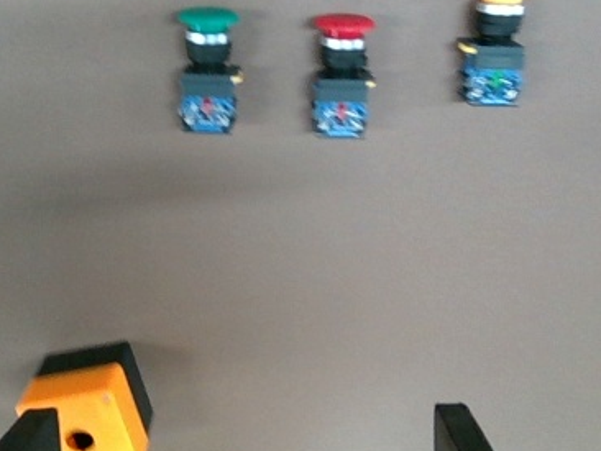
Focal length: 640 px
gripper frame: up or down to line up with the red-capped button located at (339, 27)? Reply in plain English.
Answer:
For pointing at the red-capped button located at (339, 27), the required vertical shift in the gripper's frame is up.
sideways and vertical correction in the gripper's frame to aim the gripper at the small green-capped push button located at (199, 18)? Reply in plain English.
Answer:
Go 4.2 cm to the left and 13.5 cm up.
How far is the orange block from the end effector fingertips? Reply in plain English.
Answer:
Estimated at 32.6 cm.
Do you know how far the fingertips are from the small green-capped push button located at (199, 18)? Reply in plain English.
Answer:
roughly 28.2 cm
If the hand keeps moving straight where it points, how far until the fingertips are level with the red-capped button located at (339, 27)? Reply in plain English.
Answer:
Approximately 24.4 cm.
